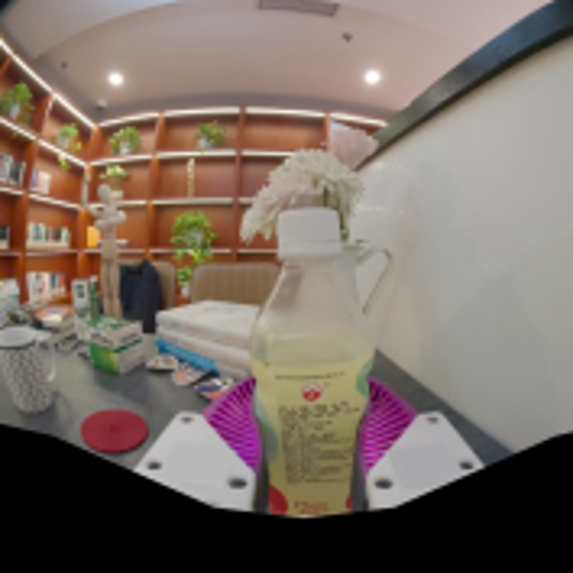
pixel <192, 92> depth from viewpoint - 80.9 in
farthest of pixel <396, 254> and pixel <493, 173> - pixel <396, 254>
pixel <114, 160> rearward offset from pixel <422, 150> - 70.7 in
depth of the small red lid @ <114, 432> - 9.3 in
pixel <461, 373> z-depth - 11.1 in
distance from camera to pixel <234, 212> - 93.2 in
